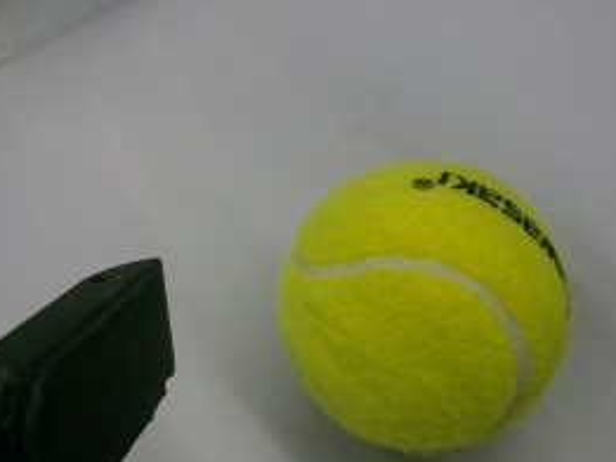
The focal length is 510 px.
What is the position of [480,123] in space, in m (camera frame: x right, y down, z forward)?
(0.061, -0.038, 0.177)

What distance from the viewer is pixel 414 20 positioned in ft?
0.660

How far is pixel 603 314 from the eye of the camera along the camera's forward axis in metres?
0.142

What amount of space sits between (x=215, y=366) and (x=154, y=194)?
63 mm

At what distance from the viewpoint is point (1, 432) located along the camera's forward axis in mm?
52

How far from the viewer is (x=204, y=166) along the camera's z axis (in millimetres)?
181

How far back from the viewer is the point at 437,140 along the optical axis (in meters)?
0.176

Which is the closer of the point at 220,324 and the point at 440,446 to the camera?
the point at 440,446

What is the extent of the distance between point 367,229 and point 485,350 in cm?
3.1

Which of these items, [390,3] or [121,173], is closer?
[121,173]

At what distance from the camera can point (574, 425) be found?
13.1 cm

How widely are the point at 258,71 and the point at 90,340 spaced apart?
154 mm

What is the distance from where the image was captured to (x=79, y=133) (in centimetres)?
19.3

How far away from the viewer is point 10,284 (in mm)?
170

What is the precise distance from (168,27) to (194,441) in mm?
155

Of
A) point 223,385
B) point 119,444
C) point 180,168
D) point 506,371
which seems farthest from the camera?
point 180,168

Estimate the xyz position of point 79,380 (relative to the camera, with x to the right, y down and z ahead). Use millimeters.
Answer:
(-25, 17, 60)

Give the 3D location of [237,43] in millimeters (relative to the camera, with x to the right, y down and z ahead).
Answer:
(-26, -72, 204)

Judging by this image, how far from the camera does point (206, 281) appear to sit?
0.533 feet

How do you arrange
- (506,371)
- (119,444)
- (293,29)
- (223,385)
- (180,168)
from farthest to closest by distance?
(293,29), (180,168), (223,385), (506,371), (119,444)

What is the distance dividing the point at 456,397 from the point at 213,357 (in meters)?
0.083

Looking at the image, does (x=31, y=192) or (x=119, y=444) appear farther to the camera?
(x=31, y=192)

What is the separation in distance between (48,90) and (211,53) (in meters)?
0.060
